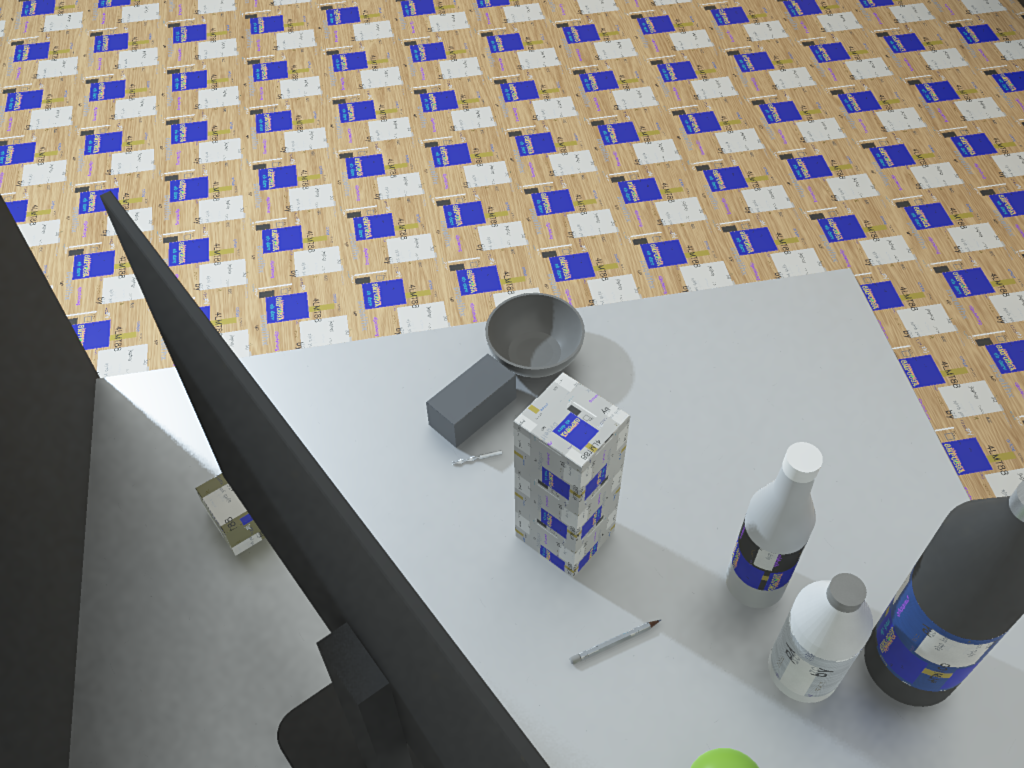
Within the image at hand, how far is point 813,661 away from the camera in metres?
0.908

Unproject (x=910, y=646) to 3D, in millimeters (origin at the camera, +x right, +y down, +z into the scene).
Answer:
(347, 229, 906)

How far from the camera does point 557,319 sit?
1.238m

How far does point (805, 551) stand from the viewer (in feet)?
3.520

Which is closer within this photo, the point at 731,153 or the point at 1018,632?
the point at 1018,632

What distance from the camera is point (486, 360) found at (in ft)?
3.838

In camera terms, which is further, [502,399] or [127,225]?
[502,399]

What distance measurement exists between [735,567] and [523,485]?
0.731 ft

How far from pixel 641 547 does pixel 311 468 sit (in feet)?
1.930

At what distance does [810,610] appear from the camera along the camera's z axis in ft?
2.915

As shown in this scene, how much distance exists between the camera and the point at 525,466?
37.85 inches

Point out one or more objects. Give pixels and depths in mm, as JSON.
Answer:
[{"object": "box", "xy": [229, 514], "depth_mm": 1051}, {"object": "bottle", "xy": [821, 638], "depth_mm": 882}]

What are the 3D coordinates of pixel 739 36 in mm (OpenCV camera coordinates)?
(622, -949, 2843)

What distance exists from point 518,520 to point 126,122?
6.705 feet

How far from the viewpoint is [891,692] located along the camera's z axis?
3.196ft

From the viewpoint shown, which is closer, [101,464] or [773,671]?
[773,671]

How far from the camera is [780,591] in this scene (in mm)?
1015

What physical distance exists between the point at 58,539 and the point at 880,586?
2.675ft
